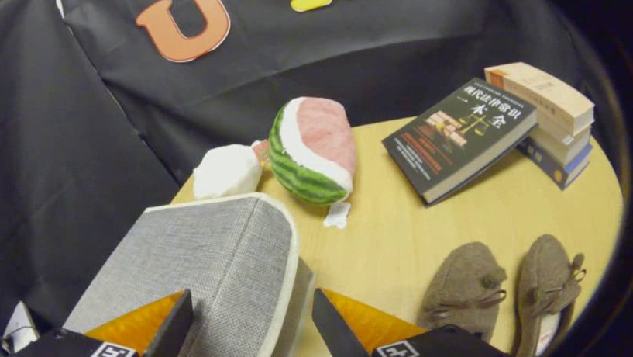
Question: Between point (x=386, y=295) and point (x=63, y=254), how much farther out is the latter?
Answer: 210 mm

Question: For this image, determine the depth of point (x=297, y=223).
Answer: 412 mm

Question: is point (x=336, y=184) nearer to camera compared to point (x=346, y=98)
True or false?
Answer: True

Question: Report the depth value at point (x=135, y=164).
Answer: 778 mm

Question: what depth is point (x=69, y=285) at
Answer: 462 mm

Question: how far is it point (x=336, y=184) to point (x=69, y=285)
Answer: 981 mm

